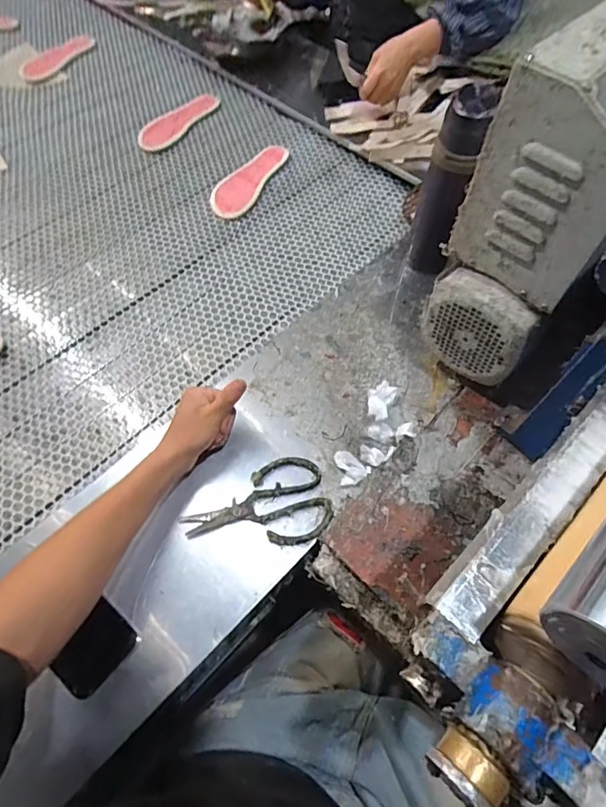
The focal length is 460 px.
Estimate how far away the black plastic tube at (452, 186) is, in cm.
64.3
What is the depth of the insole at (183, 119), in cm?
98.5
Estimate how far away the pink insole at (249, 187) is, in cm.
89.7
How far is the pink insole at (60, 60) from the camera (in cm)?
106.5
